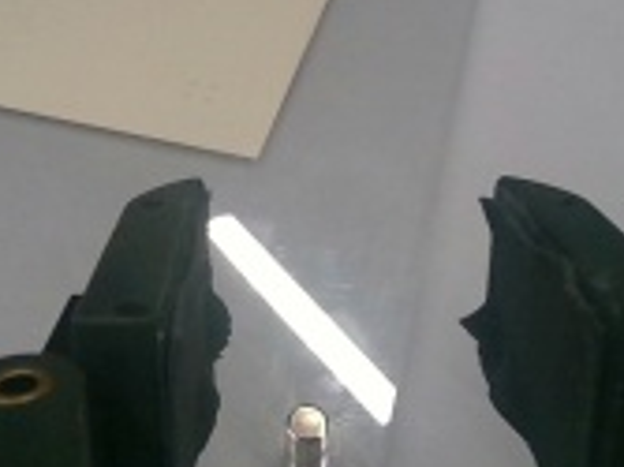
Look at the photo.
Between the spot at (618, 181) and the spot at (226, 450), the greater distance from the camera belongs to the spot at (618, 181).
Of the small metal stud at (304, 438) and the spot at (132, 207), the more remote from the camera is the small metal stud at (304, 438).
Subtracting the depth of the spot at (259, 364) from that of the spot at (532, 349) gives -9.0 cm.
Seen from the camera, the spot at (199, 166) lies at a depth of 21.5 cm.
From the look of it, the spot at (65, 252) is 19.5 cm from the camera.
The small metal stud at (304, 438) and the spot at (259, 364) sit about 2.0 cm from each other.
